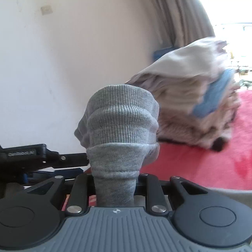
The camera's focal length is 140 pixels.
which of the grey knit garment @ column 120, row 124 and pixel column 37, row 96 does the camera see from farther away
Pixel column 37, row 96, by depth.

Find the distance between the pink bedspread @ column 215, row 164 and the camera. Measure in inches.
Depth: 10.7 inches.

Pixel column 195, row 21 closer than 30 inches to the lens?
nope

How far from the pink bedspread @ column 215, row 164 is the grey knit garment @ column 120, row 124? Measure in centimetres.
I'd say 29.5 centimetres.

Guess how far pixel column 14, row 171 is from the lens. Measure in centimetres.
The depth is 15.1 centimetres.

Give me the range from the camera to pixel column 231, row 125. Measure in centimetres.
Approximately 36.2 centimetres.

